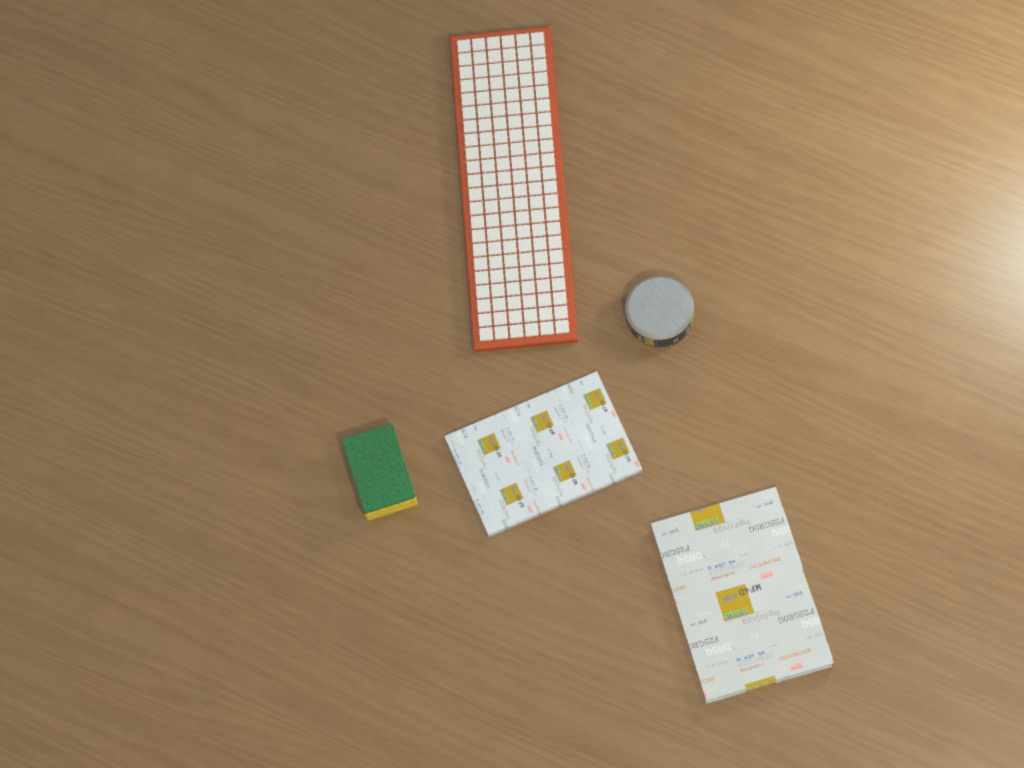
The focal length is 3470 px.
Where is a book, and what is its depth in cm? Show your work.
Pixel: (742, 595)
Edge pixels: (714, 505), (770, 684)
Size in pixels = sqrt((770 - 714)^2 + (684 - 505)^2) = 188 px
Real size: about 23.2 cm
Distance from the camera = focal length * real size / size in pixels = 3470 * 23.2 / 188 = 428.2 cm
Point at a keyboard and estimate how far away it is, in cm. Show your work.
Pixel: (513, 190)
Edge pixels: (462, 193), (563, 184)
Size in pixels = sqrt((563 - 462)^2 + (193 - 184)^2) = 101 px
Real size: about 12.9 cm
Distance from the camera = focal length * real size / size in pixels = 3470 * 12.9 / 101 = 443.2 cm
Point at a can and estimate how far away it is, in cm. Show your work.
Pixel: (660, 311)
Edge pixels: (660, 276), (660, 346)
Size in pixels = 346 - 276 = 70 px
Real size: about 8.9 cm
Distance from the camera = focal length * real size / size in pixels = 3470 * 8.9 / 70 = 441.2 cm
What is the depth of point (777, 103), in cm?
440.5
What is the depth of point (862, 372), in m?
4.270
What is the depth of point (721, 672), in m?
4.135
